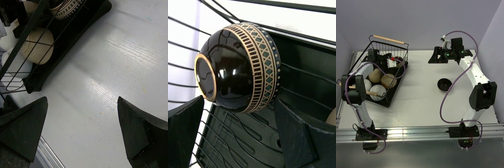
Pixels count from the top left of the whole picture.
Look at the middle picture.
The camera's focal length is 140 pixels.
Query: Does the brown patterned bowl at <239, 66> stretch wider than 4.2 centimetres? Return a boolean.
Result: True
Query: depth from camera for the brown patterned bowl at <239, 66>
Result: Close to 4.8 inches.
